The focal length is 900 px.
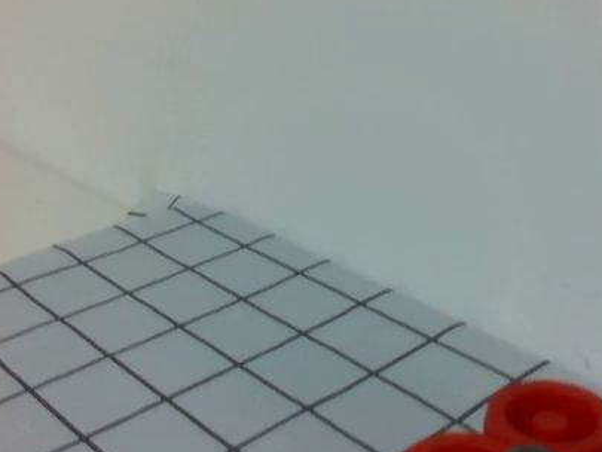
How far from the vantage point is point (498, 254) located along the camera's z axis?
38.2cm

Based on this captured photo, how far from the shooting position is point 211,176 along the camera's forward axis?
0.507 meters

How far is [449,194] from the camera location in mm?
388

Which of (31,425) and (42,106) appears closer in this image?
(31,425)

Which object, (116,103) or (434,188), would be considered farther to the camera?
(116,103)

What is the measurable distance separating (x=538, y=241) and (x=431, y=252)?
0.199 ft

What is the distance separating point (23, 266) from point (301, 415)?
212 millimetres

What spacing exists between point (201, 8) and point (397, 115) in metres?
0.133

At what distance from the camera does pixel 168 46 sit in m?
0.496

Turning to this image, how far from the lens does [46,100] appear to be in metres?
0.613

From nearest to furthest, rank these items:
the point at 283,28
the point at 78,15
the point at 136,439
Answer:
the point at 136,439 → the point at 283,28 → the point at 78,15

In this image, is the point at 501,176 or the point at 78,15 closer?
the point at 501,176

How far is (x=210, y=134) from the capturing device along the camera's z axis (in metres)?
0.495

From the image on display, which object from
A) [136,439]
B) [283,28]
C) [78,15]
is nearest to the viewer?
[136,439]

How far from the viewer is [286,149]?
45.3 cm

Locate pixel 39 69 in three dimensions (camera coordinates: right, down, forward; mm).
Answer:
(-174, -105, 607)

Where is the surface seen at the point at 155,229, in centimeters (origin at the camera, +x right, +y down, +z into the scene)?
(-8.8, 0.2, 54.0)

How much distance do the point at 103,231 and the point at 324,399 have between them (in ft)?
0.724

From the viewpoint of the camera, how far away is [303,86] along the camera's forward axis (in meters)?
0.431

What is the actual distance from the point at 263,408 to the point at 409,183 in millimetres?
119

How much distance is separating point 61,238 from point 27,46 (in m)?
0.143

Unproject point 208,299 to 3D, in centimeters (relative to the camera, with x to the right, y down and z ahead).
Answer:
(-4.7, 3.8, 46.0)

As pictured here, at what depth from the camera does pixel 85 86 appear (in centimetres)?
57.1
